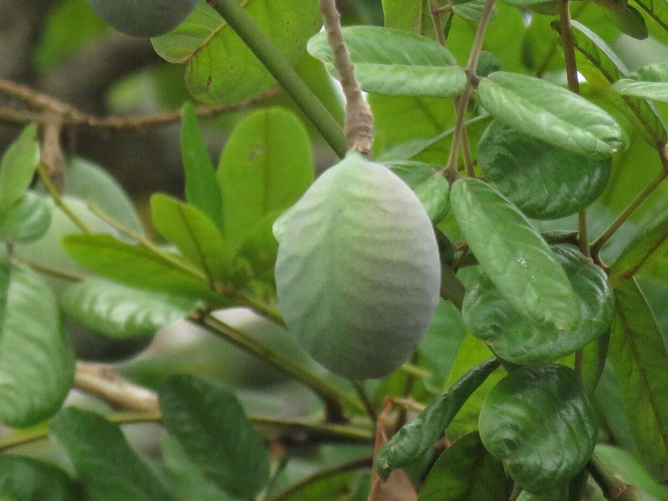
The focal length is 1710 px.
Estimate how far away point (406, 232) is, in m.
0.41
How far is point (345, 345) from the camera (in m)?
0.41
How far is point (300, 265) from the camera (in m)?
0.42
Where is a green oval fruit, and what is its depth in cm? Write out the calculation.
Position in the image: (358, 269)
Edge pixels: (353, 152), (360, 376)
Size in the image = √((360 − 353)² + (376 − 152)²) = 224 px
Real size ≈ 5.4 cm
Distance from the camera = focal length × real size ÷ size in the image = 1710 × 5.4 ÷ 224 = 41.2 cm
